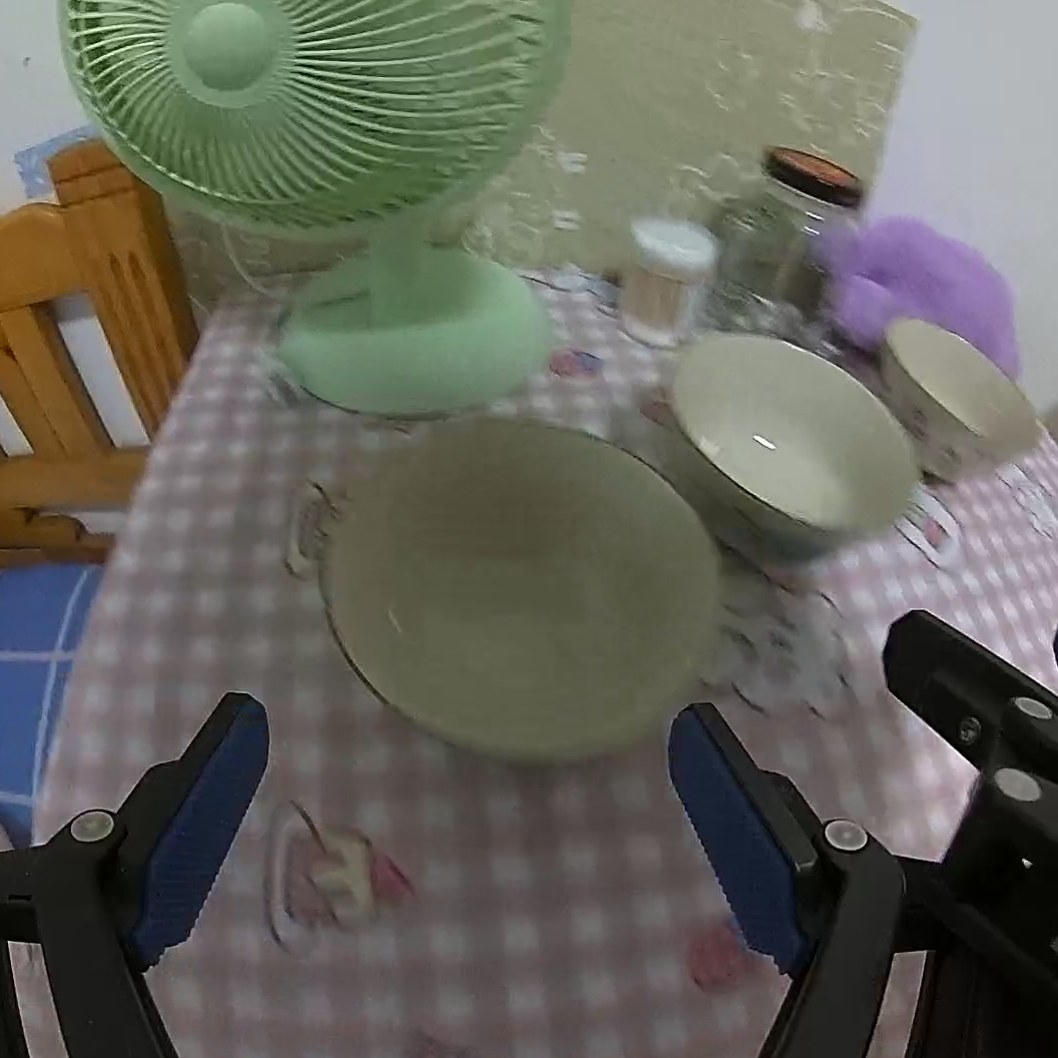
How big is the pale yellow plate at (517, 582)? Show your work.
True span ≈ 12.2 cm
Edges: (326, 550), (714, 630)
Apparent span = sqrt((714 - 326)^2 + (630 - 550)^2) = 396 px
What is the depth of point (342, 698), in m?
0.233
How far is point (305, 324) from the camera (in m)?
0.356
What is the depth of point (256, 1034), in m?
0.152
